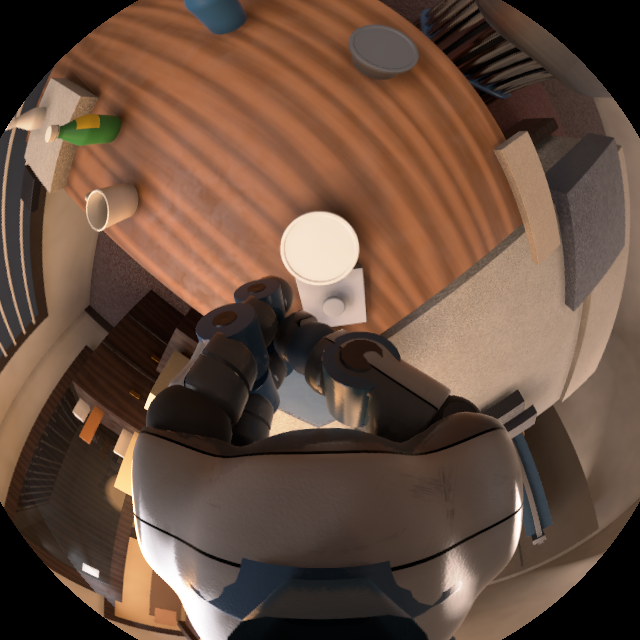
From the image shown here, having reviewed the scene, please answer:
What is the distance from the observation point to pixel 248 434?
0.070m

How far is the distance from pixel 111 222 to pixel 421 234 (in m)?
0.540

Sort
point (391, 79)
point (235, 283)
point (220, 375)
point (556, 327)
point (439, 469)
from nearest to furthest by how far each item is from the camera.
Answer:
point (439, 469) → point (220, 375) → point (391, 79) → point (235, 283) → point (556, 327)

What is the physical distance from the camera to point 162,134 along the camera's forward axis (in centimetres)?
21.2

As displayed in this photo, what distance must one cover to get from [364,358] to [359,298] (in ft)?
1.079

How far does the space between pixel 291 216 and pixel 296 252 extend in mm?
67

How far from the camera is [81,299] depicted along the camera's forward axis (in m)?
1.106

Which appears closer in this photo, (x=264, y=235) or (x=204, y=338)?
(x=204, y=338)

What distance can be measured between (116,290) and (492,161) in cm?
214.7

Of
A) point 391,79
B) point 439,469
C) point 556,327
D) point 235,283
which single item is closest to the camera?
point 439,469

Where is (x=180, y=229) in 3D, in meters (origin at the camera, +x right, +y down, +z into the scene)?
(-0.252, -0.164, 0.323)

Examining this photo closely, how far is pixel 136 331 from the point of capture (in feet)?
3.273

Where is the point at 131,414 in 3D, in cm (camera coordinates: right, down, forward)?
(-92.4, 46.3, 73.9)

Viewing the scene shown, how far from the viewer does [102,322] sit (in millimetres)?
1348

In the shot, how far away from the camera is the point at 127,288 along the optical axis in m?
1.212

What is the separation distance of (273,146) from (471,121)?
0.334 metres

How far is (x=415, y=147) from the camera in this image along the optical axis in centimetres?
24.6

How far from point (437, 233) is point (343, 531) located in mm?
411

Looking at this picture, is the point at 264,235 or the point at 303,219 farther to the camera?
the point at 264,235

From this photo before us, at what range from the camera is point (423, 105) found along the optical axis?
199 mm

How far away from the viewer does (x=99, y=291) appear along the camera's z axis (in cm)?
121.0

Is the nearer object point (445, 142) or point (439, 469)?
point (439, 469)

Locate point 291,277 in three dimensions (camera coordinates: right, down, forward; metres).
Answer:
(-0.051, -0.075, 0.387)
